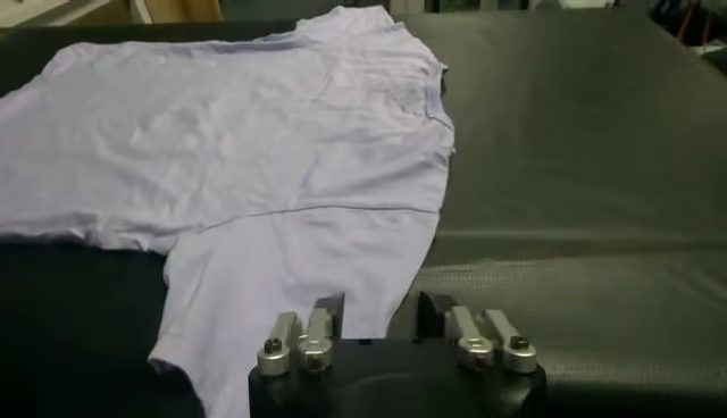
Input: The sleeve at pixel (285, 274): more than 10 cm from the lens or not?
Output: yes
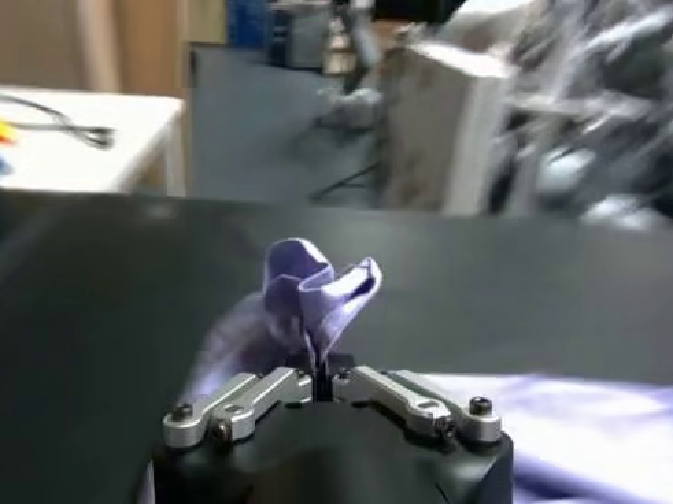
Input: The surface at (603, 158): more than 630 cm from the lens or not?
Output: no
